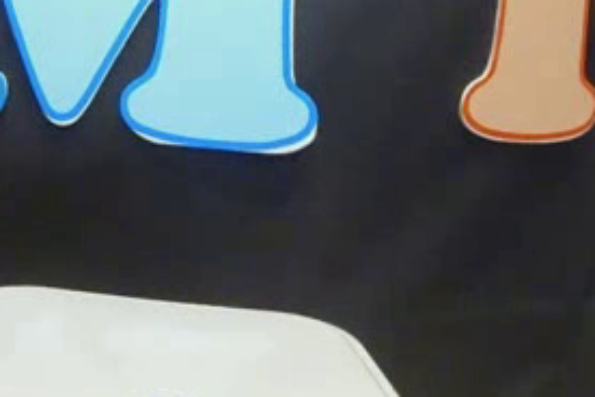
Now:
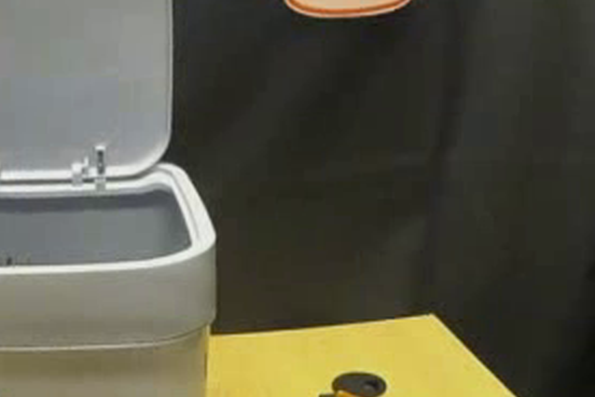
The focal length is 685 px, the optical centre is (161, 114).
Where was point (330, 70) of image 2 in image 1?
[492, 199]
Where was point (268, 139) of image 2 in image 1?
[411, 271]
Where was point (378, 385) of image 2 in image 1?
out of view
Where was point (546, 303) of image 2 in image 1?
out of view
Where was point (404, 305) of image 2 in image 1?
out of view
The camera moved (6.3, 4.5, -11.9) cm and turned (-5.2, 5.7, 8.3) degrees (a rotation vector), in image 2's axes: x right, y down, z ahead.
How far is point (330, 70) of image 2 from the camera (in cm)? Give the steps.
Same point in image 1: (492, 199)
Lens distortion: too large to triangulate
Estimated depth ≈ 69.2 cm
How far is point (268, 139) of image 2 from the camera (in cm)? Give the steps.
Same point in image 1: (411, 271)
Lens distortion: too large to triangulate
Estimated depth ≈ 70.0 cm
